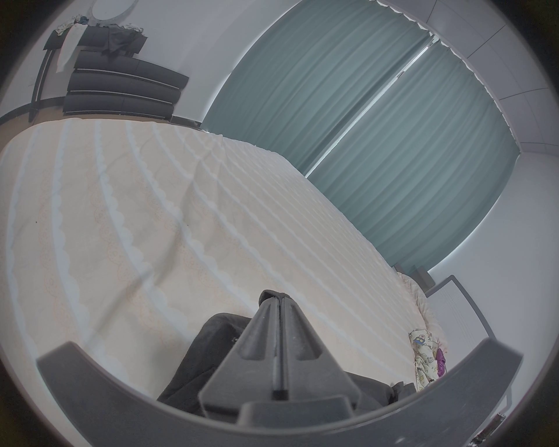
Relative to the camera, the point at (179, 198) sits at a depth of 0.221 m.
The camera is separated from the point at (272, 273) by 0.247 m.
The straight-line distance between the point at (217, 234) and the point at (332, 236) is 0.475 m.
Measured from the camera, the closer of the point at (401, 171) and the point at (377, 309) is the point at (377, 309).
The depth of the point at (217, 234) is 0.229 m.
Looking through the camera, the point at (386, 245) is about 1.395 m away.
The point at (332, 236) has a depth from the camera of 0.585 m.
